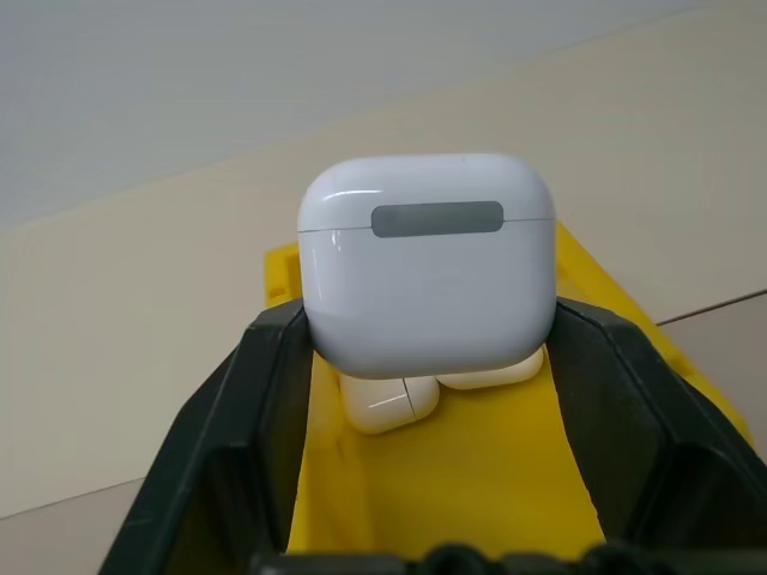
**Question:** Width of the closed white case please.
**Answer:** approx. 5cm

